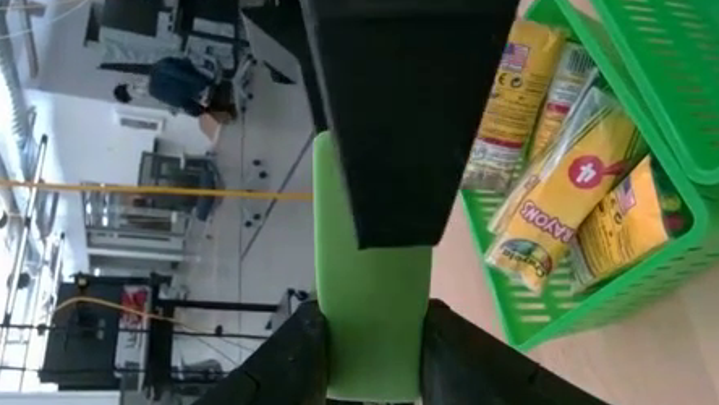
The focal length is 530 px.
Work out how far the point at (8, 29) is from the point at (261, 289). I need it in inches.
Approx. 124.1 in.

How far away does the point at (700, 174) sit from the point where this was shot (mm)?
Approx. 187 mm.

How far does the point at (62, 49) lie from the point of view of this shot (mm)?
Approx. 4622 mm.

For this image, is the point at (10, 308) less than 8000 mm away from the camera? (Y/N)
Y.

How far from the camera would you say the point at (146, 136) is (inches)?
Approx. 205.0 in.

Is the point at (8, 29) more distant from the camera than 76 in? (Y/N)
Y.

